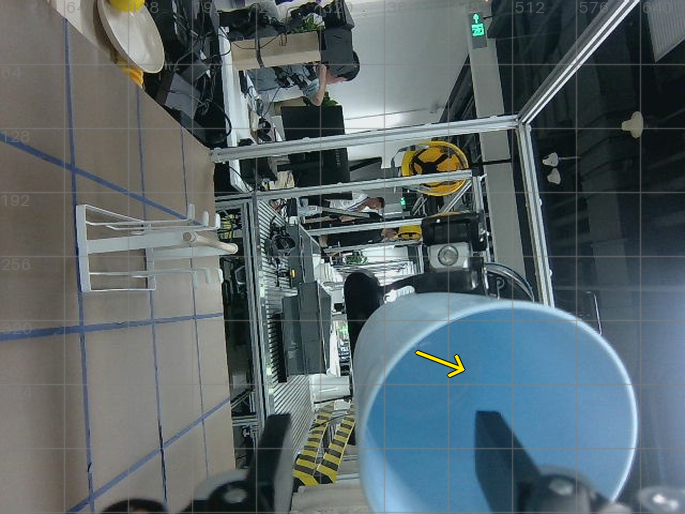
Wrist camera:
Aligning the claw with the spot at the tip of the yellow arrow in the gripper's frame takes 4.0 centimetres to the right and 0.0 centimetres up.
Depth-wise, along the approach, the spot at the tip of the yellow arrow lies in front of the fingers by 6.5 centimetres.
